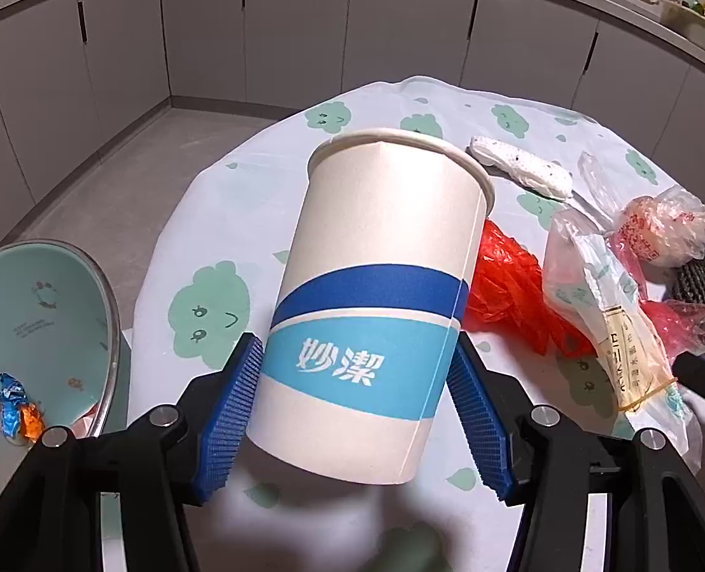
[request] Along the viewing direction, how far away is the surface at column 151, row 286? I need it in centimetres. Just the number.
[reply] 20.7
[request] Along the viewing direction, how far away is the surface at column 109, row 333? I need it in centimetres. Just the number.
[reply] 19.5
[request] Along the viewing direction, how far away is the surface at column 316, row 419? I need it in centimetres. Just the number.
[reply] 8.7
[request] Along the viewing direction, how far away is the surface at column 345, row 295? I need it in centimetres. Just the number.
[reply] 9.0
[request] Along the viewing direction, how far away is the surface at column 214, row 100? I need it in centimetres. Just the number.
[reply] 148.8
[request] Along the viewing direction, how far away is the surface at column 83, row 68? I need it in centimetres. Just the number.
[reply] 95.4
